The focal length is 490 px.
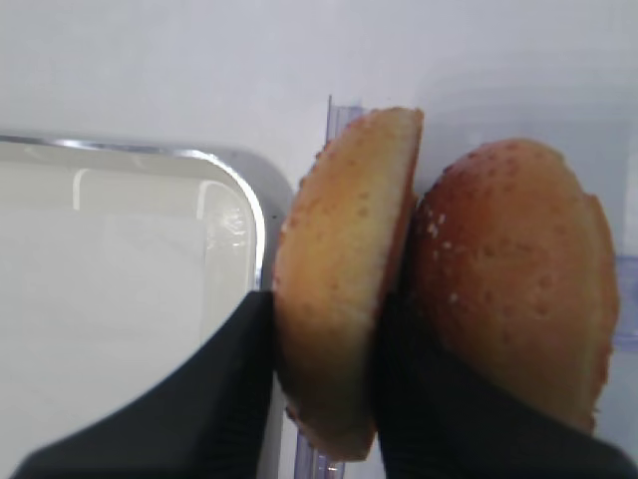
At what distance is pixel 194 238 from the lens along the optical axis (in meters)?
0.20

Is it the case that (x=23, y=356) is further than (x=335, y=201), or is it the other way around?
(x=23, y=356)

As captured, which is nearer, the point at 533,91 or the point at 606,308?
the point at 606,308

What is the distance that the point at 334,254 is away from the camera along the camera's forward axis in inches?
3.79

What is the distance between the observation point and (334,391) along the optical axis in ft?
0.33

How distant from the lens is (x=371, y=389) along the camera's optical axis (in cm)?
10.3

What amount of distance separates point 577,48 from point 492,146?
0.09 meters

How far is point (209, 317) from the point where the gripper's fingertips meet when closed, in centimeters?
9.1

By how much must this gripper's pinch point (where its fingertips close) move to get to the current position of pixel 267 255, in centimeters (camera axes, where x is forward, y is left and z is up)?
(6.3, 2.0, 1.3)

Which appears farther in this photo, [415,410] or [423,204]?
[423,204]

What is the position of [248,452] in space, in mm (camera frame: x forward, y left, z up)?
(88, 13, -41)

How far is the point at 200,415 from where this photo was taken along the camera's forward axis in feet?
0.22

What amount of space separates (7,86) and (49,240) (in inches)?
2.61

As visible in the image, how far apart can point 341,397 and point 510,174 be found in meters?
0.06

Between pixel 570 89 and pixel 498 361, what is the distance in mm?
123

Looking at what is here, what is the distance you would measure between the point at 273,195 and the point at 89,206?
0.08m

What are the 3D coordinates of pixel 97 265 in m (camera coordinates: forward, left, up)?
(0.204, 0.093, -0.017)

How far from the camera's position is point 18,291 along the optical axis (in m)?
0.21

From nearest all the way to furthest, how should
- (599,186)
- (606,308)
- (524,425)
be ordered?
1. (524,425)
2. (606,308)
3. (599,186)

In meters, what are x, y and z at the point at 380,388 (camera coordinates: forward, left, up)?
(0.103, -0.012, -0.035)

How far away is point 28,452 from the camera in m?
0.22

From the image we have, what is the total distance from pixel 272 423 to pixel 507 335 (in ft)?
0.44

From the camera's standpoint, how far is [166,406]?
7.0 cm

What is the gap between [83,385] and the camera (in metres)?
0.21

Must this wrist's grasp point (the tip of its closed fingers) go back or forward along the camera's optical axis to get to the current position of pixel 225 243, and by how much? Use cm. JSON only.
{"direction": "forward", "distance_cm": 7.4}

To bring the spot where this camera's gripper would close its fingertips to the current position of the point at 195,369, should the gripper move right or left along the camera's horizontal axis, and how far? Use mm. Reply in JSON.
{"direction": "left", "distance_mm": 21}

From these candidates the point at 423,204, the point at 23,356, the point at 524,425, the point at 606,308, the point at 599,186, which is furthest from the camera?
the point at 23,356
